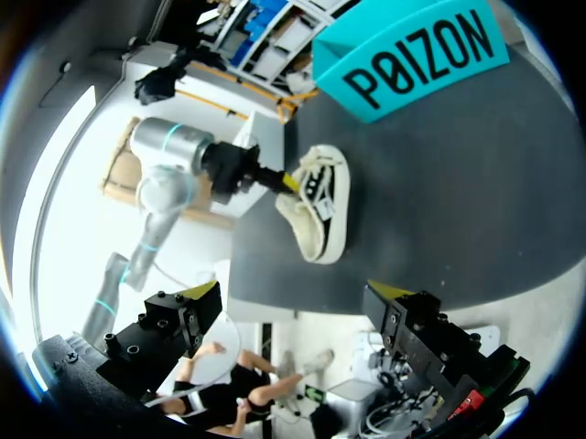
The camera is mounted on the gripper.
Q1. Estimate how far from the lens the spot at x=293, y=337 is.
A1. 143 cm

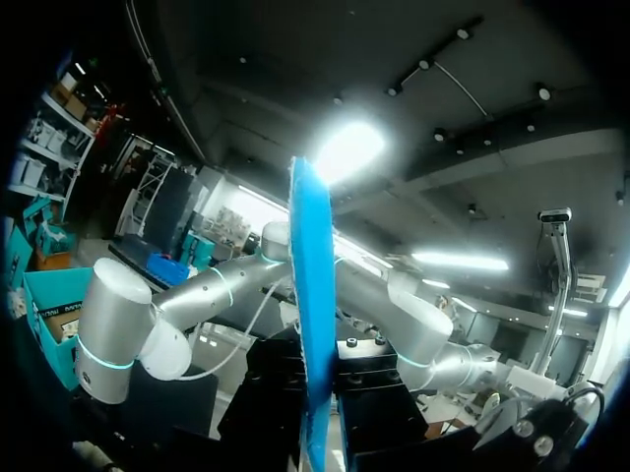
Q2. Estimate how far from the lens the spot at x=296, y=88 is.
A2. 207 cm

